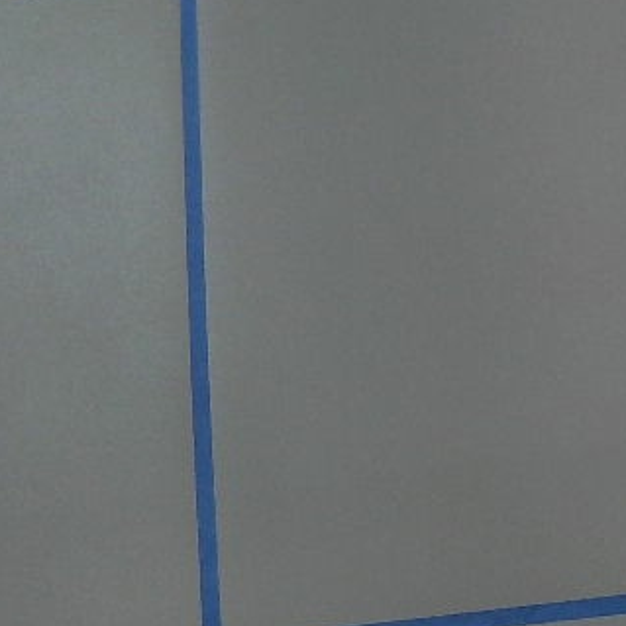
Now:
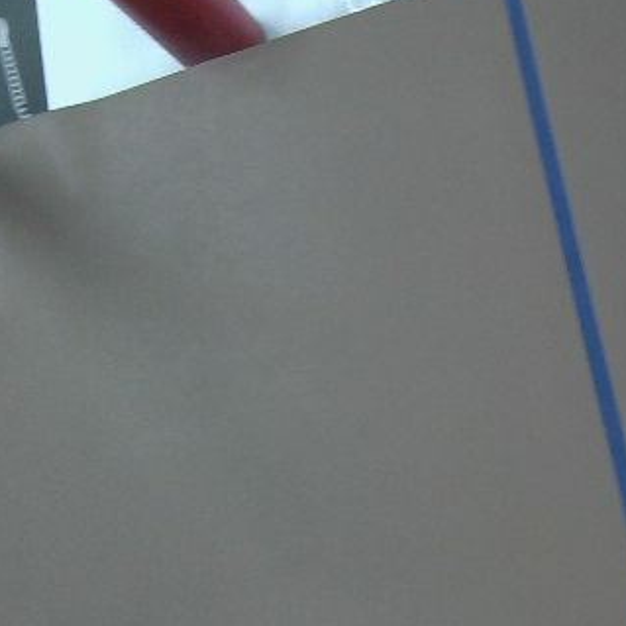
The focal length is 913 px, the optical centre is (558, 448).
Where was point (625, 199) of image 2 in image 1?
[255, 214]
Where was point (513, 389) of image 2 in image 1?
[111, 386]
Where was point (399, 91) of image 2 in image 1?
[56, 74]
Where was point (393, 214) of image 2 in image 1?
[26, 195]
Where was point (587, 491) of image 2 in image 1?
[165, 498]
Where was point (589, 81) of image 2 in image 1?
[243, 95]
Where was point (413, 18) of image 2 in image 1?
[84, 6]
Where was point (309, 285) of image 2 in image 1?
out of view
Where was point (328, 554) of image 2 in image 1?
out of view
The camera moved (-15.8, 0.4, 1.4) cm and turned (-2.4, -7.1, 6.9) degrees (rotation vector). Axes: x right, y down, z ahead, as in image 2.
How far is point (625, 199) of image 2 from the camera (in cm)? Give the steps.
Match in image 1: (255, 214)
Lens distortion: small
Corrected for the turn = (255, 214) rotated by (2.4, 7.1, -6.9) degrees = (346, 212)
Disparity in x = 346 − 625 = -279 px
Pixels from centre = 346 − 558 = -212 px
Depth = (focal length × move right − pixels from centre × move ahead) ÷ disparity = (913 × (-15.8) − (-212) × 1.4) ÷ (-279) = (-14425.4 − (-296.8)) ÷ (-279) = -14128.6 ÷ (-279) = 50.6 cm
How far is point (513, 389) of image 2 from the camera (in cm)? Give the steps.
Match in image 1: (111, 386)
Lens distortion: small
Corrected for the turn = (111, 386) rotated by (2.4, 7.1, -6.9) degrees = (237, 397)
Disparity in x = 237 − 513 = -276 px
Pixels from centre = 237 − 558 = -321 px
Depth = (focal length × move right − pixels from centre × move ahead) ÷ disparity = (913 × (-15.8) − (-321) × 1.4) ÷ (-276) = (-14425.4 − (-449.4)) ÷ (-276) = -13976 ÷ (-276) = 50.6 cm
